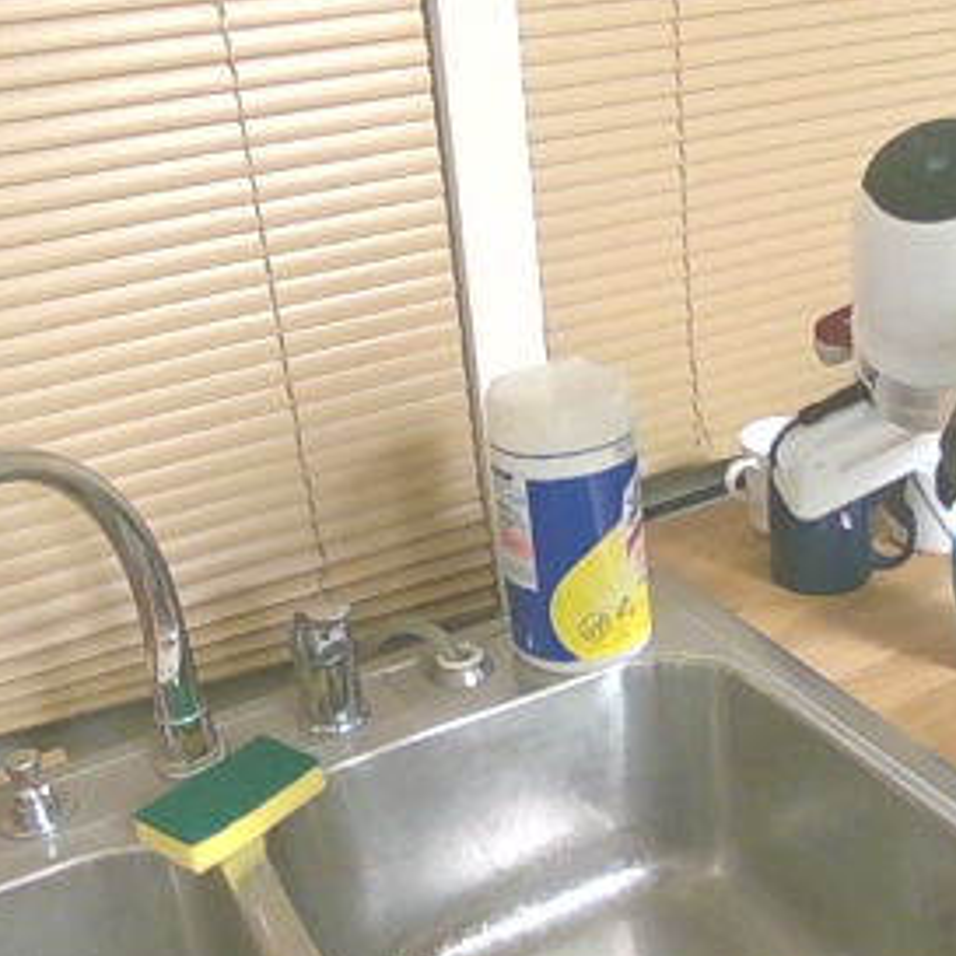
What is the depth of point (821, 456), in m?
0.802
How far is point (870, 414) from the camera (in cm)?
80.4
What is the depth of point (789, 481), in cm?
82.8
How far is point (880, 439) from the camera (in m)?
0.814
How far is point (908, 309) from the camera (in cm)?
69.5
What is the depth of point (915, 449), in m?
0.842
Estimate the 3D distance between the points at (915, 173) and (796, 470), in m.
0.209
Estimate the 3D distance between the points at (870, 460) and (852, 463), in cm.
1.1
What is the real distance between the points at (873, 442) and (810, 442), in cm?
4.0
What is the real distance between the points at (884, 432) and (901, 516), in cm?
13.2
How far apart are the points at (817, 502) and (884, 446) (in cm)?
5.2
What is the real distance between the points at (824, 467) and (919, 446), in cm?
6.9
